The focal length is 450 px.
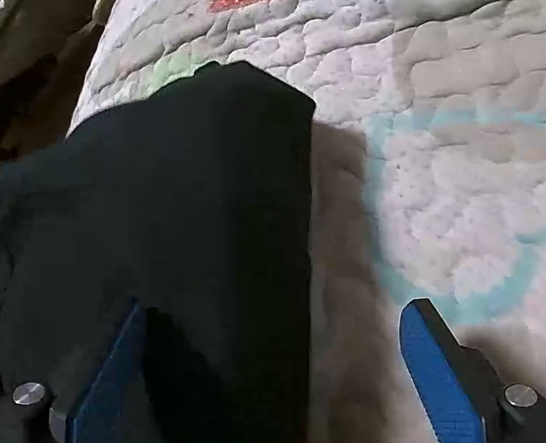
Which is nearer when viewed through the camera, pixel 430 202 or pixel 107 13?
pixel 430 202

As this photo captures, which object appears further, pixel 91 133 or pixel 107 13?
pixel 107 13

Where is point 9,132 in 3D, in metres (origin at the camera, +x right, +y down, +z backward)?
(-0.716, -0.228, -1.051)

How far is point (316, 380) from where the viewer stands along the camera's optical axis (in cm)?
15.2

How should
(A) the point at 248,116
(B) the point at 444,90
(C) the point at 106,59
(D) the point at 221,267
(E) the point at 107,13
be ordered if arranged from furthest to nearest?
(E) the point at 107,13, (C) the point at 106,59, (B) the point at 444,90, (A) the point at 248,116, (D) the point at 221,267

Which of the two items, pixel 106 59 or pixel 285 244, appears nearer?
pixel 285 244

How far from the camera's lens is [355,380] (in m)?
0.145

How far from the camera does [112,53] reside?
31.8cm

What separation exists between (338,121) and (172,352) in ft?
0.397

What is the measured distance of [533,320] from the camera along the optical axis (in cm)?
12.5

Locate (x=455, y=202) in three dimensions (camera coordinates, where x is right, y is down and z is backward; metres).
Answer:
(0.066, -0.006, -0.153)

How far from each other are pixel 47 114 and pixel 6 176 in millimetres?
1102

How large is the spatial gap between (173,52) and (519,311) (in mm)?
240

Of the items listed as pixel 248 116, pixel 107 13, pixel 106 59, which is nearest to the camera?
pixel 248 116

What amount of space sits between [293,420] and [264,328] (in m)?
0.029

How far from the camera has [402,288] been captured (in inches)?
5.97

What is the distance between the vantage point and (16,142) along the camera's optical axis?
1.068 meters

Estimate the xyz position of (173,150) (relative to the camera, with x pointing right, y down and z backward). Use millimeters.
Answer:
(-32, -23, -143)

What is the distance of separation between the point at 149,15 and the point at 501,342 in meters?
0.312

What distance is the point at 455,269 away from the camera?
0.475 ft

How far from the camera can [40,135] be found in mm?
1077

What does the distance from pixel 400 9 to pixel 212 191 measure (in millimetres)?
131

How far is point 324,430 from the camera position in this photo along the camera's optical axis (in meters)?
0.142
